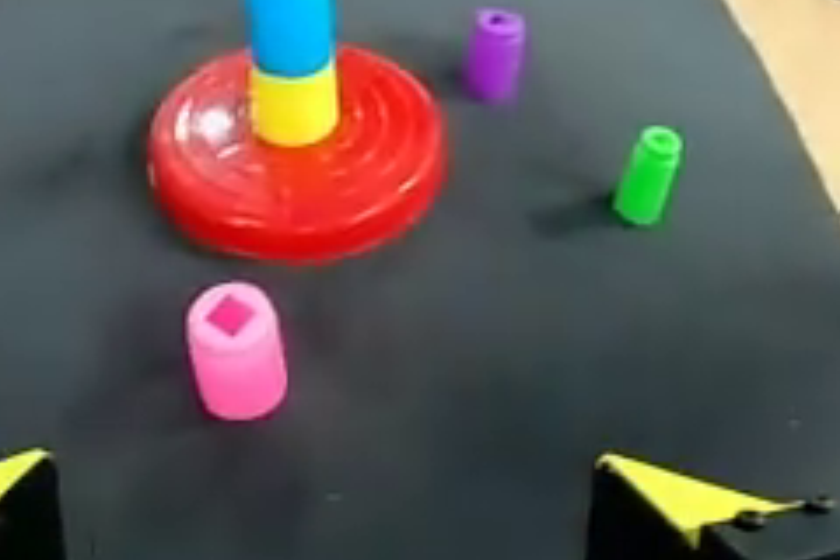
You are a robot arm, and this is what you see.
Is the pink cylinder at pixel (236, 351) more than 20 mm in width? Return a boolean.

True

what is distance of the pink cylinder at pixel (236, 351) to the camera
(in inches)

11.4

